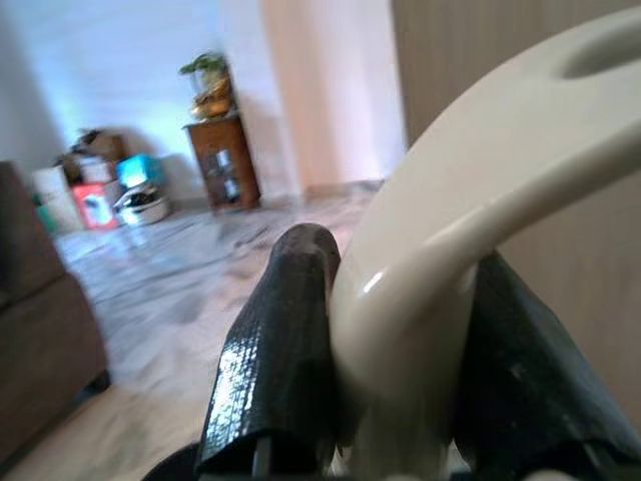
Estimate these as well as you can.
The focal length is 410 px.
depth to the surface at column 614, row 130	5.9 centimetres.
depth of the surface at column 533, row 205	6.5 centimetres.
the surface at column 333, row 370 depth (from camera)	6.5 centimetres.
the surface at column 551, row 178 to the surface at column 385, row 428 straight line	4.8 centimetres.
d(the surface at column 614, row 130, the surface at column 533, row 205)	1.5 centimetres.
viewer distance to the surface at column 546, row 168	6.4 centimetres.
